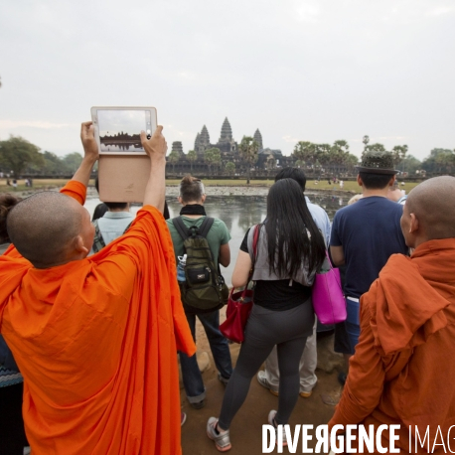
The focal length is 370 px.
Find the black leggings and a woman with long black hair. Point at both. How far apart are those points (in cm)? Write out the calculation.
Black leggings: at (258, 352), depth ≈ 226.0 cm
Woman with long black hair: at (274, 304), depth ≈ 220.7 cm
Offset across the image ≈ 31.3 cm
Depth offset = 226.0 - 220.7 = 5.3 cm
Straight-line distance = √(offset across the image² + depth offset²) = √(31.3² + 5.3²) = 31.7 cm
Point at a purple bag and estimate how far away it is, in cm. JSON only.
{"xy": [329, 296], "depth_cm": 222.8}
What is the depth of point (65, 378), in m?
1.382
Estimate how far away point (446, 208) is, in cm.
147.2
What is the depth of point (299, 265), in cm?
214.4
